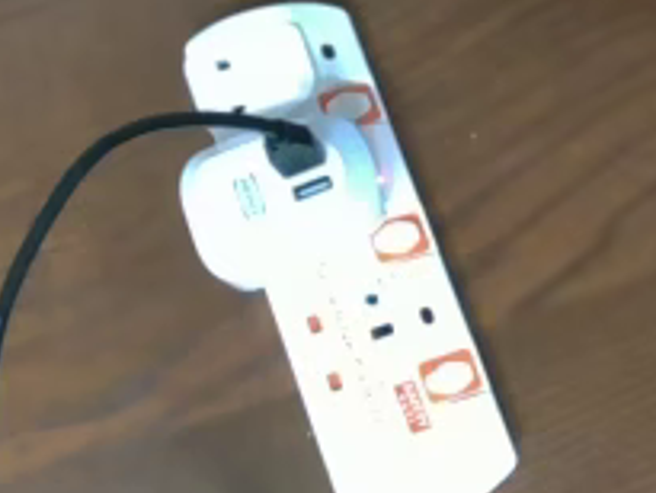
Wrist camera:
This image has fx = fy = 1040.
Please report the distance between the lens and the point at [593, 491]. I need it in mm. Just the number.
384

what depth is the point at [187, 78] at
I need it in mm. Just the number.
432

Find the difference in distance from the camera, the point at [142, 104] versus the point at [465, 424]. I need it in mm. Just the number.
63

